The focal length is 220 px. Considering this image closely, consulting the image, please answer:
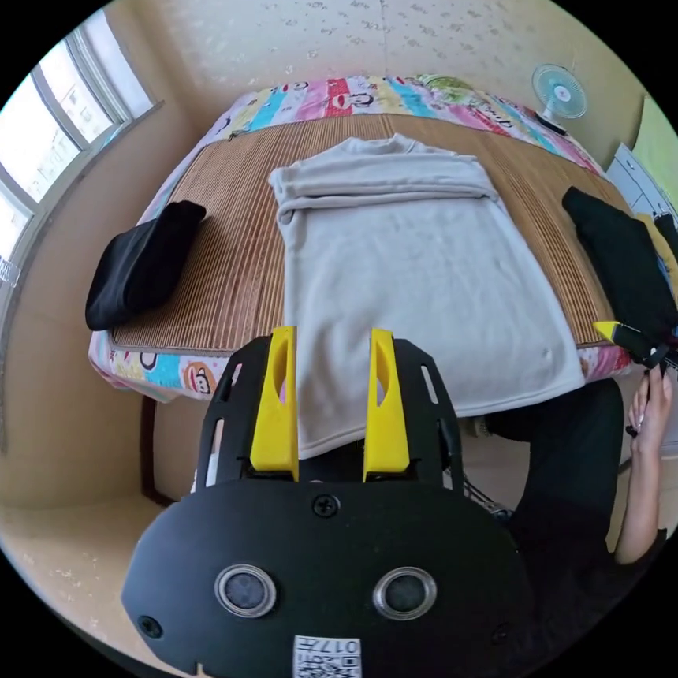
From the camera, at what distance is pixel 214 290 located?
0.388 m

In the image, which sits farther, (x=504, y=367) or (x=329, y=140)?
(x=329, y=140)

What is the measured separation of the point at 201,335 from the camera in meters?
0.363

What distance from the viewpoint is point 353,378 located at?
0.961 feet

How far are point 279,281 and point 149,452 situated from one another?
1.735 m

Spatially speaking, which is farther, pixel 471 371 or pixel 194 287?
pixel 194 287

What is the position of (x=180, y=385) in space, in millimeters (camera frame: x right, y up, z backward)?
(-300, -91, -355)

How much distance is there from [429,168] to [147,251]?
0.638 m

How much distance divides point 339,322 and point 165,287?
39.2 cm

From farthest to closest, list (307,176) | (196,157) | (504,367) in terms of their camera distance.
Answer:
(196,157) > (307,176) > (504,367)

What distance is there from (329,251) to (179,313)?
327 millimetres

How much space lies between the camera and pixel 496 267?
32.5cm

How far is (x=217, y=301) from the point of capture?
380mm

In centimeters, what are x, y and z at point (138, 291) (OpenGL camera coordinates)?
(-41.3, 9.5, -33.8)

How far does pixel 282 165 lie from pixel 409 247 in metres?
0.450

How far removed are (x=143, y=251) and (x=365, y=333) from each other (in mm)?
464

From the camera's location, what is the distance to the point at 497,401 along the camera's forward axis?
10.66 inches

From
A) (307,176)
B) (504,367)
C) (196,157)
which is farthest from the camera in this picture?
(196,157)

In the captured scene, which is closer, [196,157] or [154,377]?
[154,377]

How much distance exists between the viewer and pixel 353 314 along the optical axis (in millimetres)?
323

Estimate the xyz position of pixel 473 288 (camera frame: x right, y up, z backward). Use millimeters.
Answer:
(219, 80, -318)

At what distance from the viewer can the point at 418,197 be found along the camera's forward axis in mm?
375

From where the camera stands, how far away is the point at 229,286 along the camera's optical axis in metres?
0.387
